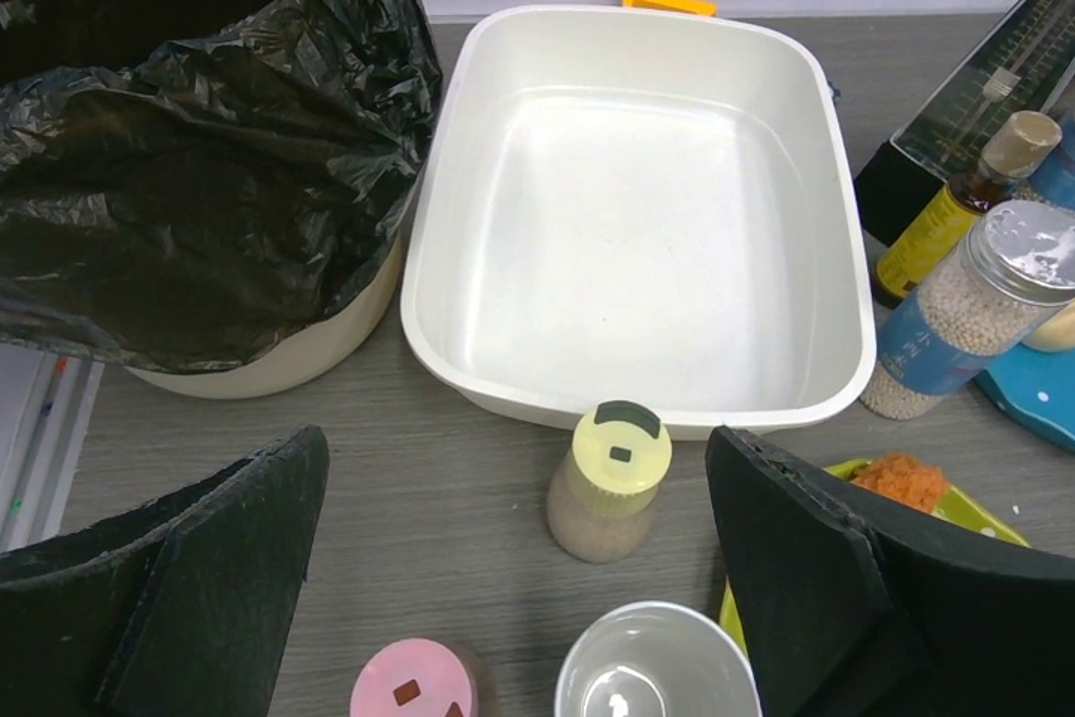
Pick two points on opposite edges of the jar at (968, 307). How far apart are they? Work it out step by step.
Real size ≈ 5.7 cm
Edge pixels: (936, 266), (1002, 351)
Apparent size = sqrt((1002 - 936)^2 + (351 - 266)^2) = 108 px
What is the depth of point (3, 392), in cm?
44.1
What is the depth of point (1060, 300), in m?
0.307
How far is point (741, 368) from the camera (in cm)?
44.3
